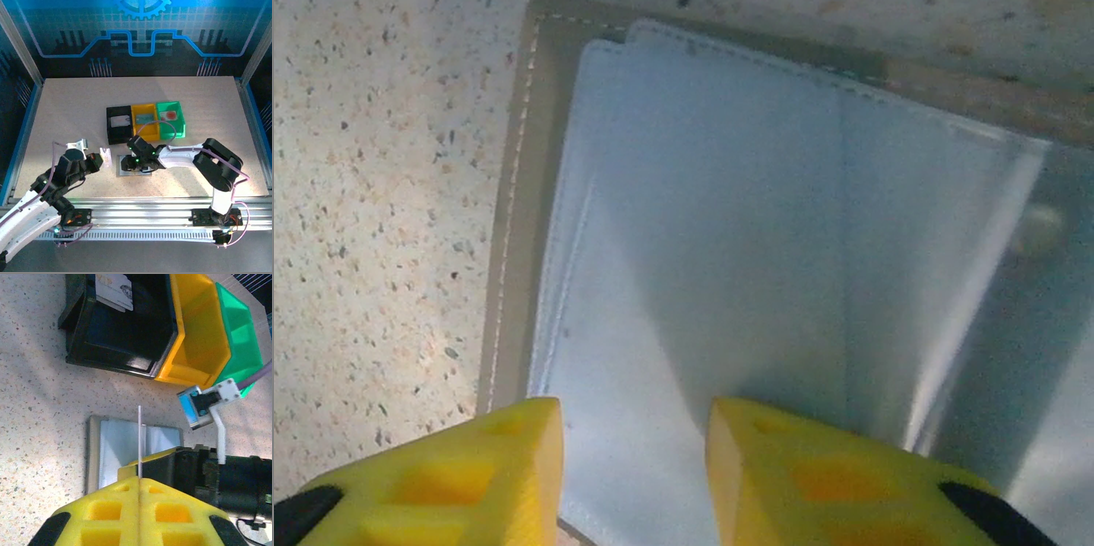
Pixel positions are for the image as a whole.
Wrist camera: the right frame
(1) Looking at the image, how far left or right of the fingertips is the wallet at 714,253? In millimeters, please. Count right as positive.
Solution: 12
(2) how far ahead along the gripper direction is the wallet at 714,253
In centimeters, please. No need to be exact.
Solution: 1
